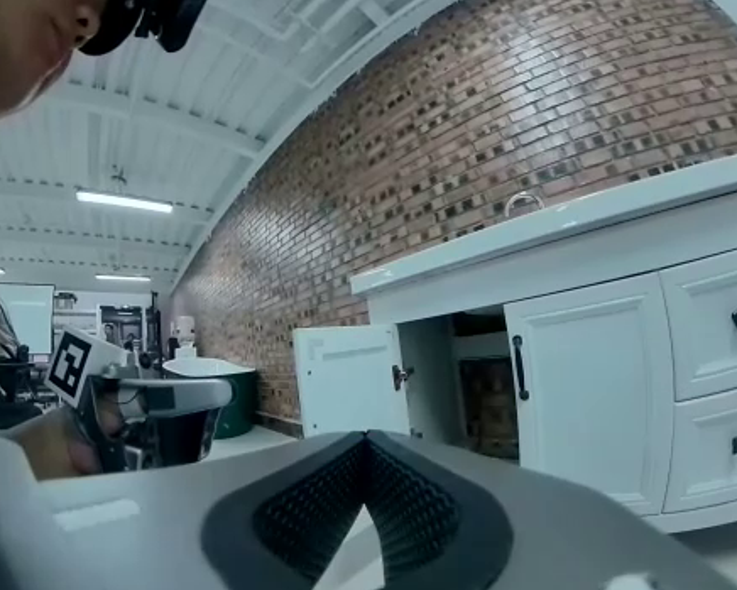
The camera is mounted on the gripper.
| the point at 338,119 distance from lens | 1.58 m |
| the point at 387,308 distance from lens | 0.65 m |
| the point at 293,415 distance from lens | 1.72 m |
